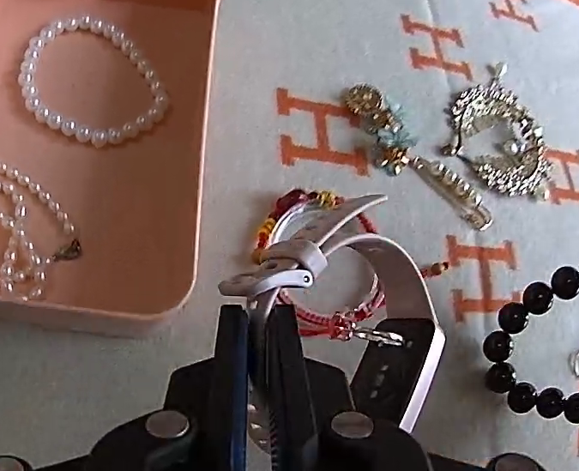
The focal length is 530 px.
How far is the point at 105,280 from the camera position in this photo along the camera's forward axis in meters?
0.20

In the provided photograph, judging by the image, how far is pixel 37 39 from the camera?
225 millimetres

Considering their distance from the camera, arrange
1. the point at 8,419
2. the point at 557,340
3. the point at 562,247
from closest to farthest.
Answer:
the point at 8,419, the point at 557,340, the point at 562,247

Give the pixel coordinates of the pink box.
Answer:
(198,89)

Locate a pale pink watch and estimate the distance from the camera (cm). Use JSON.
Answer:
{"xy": [400, 295], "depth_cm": 16.6}

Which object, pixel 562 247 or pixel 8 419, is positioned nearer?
pixel 8 419

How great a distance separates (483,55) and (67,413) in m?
0.32

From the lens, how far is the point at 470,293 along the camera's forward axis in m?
0.26

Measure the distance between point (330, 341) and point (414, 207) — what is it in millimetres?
84

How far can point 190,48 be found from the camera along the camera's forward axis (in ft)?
0.83

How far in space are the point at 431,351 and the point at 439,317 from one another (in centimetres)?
9.7

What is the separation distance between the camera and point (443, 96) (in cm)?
29.7

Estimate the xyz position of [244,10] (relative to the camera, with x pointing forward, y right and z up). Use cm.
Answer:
(27.6, -2.4, 12.5)

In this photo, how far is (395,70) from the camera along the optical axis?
29.3cm

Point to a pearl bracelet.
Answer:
(91, 93)

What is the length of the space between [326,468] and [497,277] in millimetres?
218

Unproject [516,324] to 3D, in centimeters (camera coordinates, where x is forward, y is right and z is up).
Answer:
(23.7, 11.0, -4.4)

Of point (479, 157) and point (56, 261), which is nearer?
point (56, 261)

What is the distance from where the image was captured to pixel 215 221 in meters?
0.23

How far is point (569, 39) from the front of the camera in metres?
0.37
